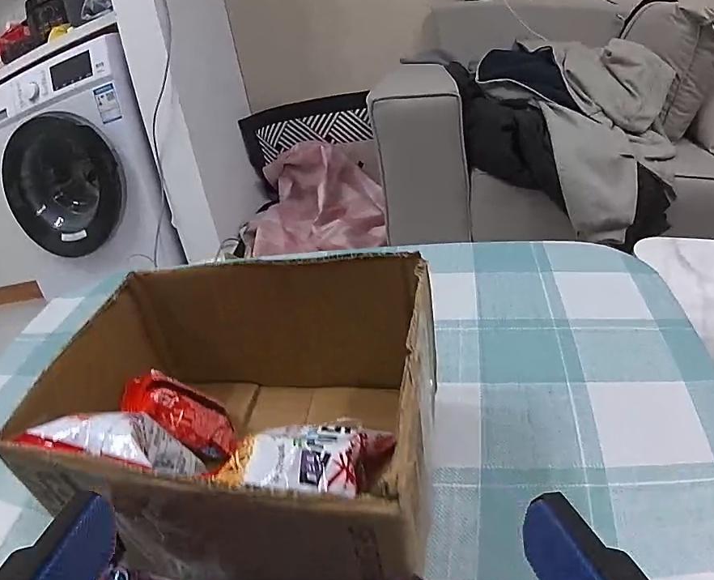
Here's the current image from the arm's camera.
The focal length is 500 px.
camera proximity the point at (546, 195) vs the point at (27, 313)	The point at (546, 195)
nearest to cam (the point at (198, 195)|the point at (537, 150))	The point at (537, 150)
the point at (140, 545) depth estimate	0.7 feet
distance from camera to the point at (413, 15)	5.8 feet
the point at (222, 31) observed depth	5.7 feet
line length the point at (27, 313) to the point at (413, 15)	6.9 feet
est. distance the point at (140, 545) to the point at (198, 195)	4.7 feet
